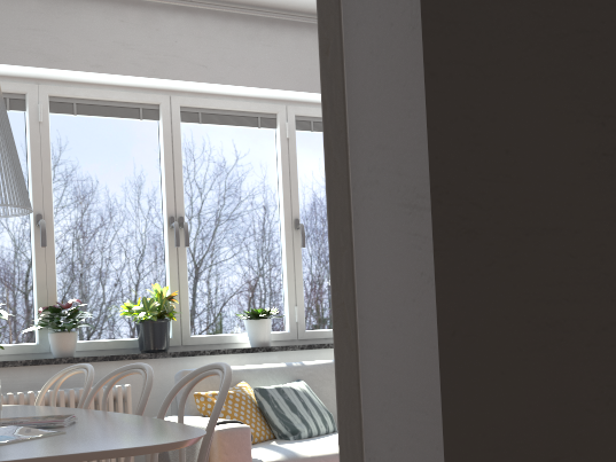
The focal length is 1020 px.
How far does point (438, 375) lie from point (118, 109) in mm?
5366

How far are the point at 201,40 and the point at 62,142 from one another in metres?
0.97

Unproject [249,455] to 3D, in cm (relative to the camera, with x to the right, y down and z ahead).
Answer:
(-26, 101, 450)

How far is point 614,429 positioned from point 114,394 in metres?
4.68

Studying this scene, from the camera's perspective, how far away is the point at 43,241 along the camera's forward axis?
17.9ft

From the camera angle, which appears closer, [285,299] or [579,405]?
[579,405]

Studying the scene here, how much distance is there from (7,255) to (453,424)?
509 centimetres

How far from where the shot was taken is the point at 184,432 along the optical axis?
7.65ft

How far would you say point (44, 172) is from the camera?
5584 mm

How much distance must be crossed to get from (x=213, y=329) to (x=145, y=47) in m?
1.64

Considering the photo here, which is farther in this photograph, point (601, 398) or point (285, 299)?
point (285, 299)

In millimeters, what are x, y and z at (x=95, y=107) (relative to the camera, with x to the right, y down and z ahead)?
(-1181, -685, 5794)

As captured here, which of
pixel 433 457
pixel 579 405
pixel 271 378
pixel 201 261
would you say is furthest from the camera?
pixel 201 261

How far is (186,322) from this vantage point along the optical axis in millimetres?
5876

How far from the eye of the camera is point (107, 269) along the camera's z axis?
5727 mm

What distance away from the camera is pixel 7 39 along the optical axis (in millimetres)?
5357

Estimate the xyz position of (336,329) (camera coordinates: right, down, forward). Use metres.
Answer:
(0.02, 0.08, 0.78)

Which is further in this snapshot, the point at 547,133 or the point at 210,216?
the point at 210,216

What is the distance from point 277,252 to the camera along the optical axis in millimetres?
6262

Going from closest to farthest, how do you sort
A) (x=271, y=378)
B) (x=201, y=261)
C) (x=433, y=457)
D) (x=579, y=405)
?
(x=433, y=457) → (x=579, y=405) → (x=271, y=378) → (x=201, y=261)

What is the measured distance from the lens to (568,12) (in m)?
0.77

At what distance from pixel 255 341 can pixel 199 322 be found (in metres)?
0.35

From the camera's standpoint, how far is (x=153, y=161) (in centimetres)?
594
